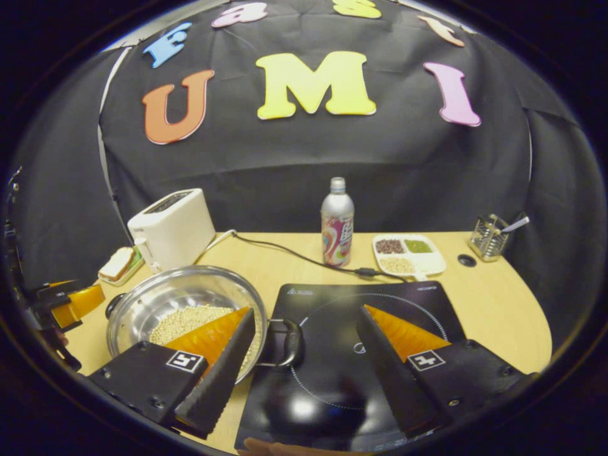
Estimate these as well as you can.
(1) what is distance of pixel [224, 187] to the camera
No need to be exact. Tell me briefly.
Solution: Around 0.65m.
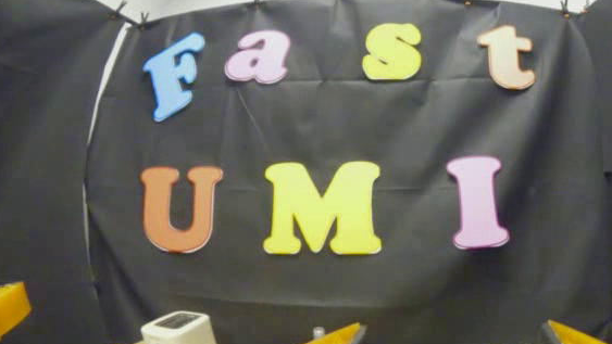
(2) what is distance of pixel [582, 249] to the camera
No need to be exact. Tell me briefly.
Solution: Around 0.77m.
